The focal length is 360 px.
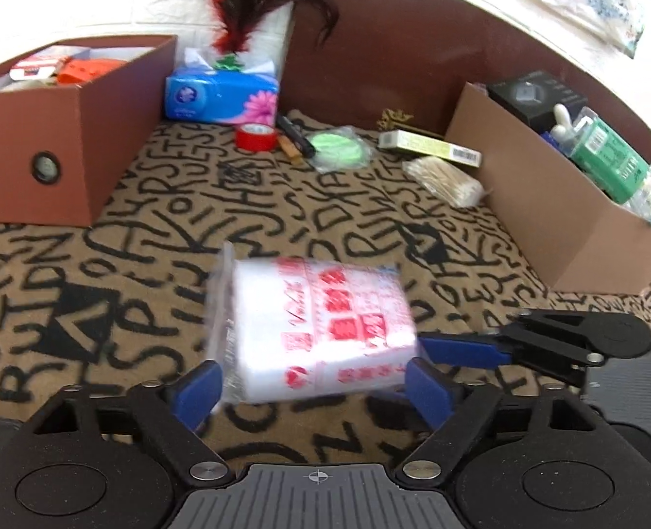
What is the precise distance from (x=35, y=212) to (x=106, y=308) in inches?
4.24

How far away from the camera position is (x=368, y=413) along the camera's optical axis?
0.18m

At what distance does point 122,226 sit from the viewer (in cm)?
23.7

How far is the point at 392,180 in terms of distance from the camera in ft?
1.29

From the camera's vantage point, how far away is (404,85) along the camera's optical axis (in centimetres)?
47.9

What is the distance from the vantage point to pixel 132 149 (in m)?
0.30

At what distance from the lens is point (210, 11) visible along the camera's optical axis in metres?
0.38

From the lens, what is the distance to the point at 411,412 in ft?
0.62

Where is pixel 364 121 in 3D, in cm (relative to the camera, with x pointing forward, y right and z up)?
(50.9, 5.8, 21.3)

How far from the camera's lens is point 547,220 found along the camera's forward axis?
0.33 metres

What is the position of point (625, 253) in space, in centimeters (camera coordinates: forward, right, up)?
(30.5, 33.9, 1.7)

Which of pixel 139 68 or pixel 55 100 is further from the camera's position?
pixel 139 68

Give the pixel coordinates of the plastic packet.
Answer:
(315, 328)

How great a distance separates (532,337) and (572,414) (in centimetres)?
10.5

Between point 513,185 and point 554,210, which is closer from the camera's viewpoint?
point 554,210

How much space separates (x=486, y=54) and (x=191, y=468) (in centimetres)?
59.8

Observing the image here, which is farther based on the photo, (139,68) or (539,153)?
(539,153)

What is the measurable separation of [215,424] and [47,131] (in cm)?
20.3
